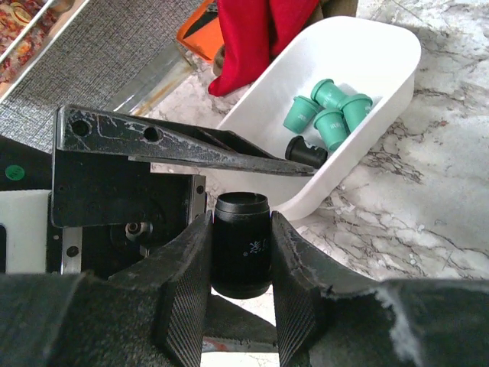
Question: With x increasing rightward, is the step dx from the white basket seen at (370,57) to the image centre positive?
Answer: no

Question: Suppose the white basket seen at (370,57) gets nudged to the left in the picture; would it end up more centred?
Answer: yes

